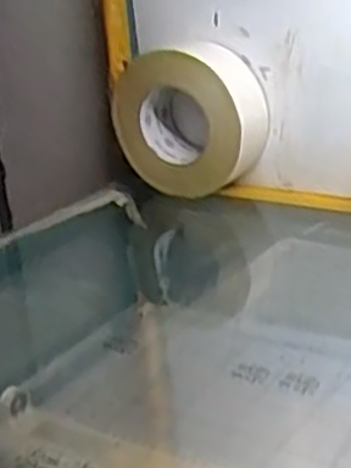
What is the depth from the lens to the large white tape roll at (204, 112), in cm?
82.7
